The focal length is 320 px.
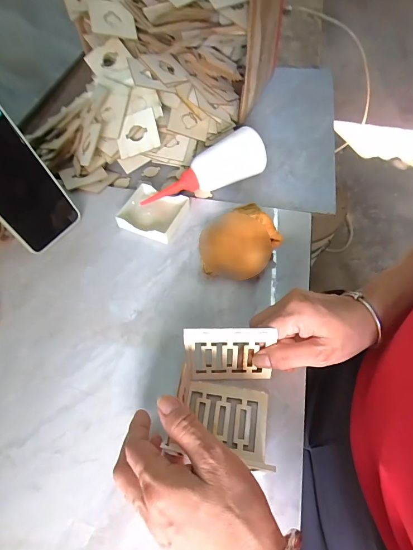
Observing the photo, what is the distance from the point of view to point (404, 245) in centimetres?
121.8

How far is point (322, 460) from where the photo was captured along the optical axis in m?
0.301

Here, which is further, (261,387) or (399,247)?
(399,247)

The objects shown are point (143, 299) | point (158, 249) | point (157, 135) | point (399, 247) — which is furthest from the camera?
point (399, 247)

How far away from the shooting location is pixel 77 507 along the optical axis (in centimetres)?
26.4

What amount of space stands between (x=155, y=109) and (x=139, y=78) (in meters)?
0.052

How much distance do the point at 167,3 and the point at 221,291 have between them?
400 millimetres

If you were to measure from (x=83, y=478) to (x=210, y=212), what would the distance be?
336 mm

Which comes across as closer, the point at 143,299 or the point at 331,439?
the point at 331,439

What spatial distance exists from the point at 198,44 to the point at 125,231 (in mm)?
333

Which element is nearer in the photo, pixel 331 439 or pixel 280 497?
pixel 280 497

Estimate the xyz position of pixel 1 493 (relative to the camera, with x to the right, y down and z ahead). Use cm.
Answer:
(-17.1, 18.3, 27.0)

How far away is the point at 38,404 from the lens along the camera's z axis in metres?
0.308

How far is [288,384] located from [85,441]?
7.59 inches

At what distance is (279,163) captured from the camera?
1.615 feet

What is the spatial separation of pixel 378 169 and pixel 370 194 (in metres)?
0.175

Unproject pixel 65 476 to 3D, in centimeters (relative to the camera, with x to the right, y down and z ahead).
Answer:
(-12.1, 17.2, 27.6)

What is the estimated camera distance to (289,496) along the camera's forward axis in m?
0.267

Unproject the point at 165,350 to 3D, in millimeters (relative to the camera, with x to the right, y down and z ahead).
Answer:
(-42, 78, 334)

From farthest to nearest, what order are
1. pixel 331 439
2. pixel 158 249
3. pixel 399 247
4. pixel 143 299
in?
pixel 399 247 → pixel 158 249 → pixel 143 299 → pixel 331 439

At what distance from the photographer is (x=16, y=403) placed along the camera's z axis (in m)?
0.308

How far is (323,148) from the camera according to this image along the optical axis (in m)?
0.507

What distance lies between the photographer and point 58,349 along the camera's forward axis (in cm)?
34.0
